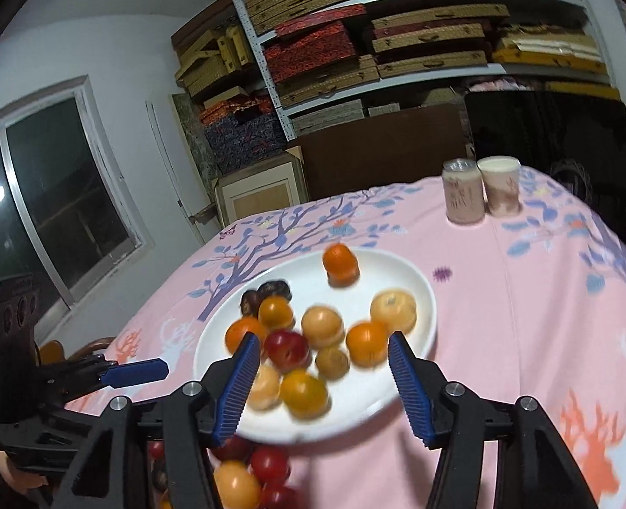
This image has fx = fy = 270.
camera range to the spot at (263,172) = 144.4cm.
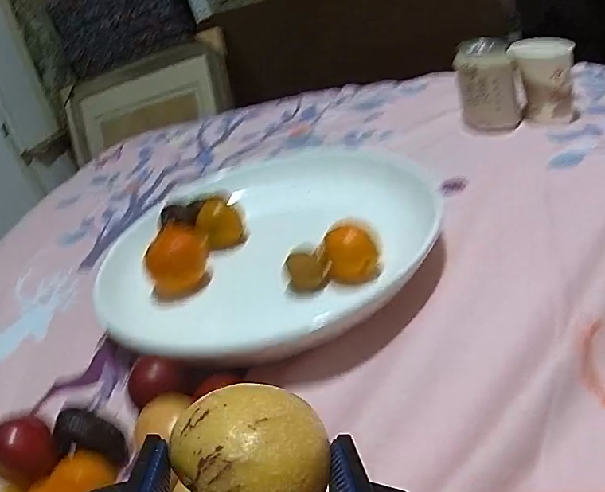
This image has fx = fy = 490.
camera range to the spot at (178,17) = 148.9cm.
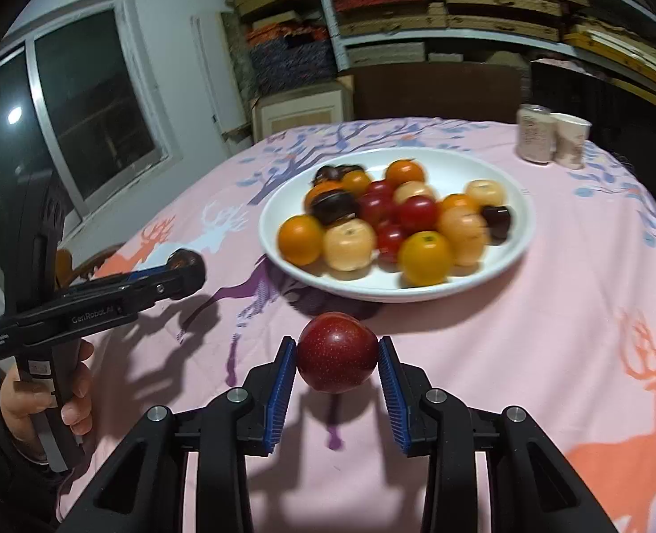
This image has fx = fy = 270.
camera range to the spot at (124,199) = 101.6cm.
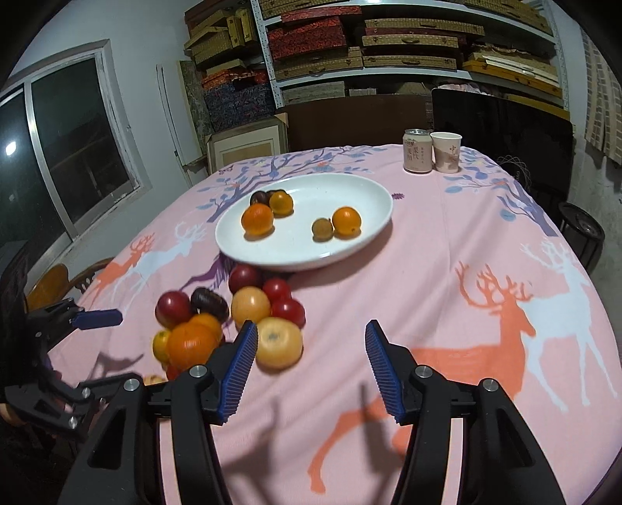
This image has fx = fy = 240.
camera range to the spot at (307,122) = 126.2cm.
